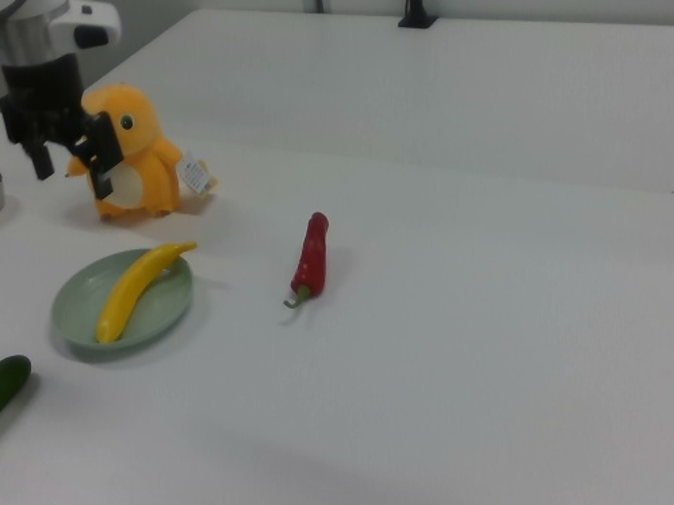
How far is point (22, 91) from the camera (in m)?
0.832
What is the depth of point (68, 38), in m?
0.809
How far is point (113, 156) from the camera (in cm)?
87.6
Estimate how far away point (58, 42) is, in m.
0.805
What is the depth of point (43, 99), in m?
0.835
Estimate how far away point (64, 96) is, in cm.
84.3
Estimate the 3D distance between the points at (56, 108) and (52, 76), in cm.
3.6
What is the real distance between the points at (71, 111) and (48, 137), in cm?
6.0
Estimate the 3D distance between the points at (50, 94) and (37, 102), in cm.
1.6
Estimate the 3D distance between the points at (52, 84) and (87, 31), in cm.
6.6
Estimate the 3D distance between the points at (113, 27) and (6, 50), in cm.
10.5
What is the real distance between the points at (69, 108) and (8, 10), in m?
0.144
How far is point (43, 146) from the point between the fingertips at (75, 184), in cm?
5.8
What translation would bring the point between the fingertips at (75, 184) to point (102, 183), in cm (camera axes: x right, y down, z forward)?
4.1, -0.1, -4.3
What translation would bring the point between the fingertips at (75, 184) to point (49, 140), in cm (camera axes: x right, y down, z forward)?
-1.7, -4.8, -4.0
